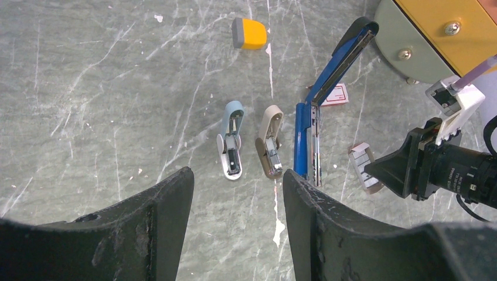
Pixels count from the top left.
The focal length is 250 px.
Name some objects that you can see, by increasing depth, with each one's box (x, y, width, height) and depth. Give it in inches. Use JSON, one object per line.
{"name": "light blue stapler", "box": [217, 101, 27, 79], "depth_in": 13.7}
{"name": "beige stapler", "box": [256, 105, 27, 74], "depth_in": 14.6}
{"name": "yellow and gray block", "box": [232, 18, 35, 32], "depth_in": 15.4}
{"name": "small white box", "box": [321, 84, 28, 23], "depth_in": 17.6}

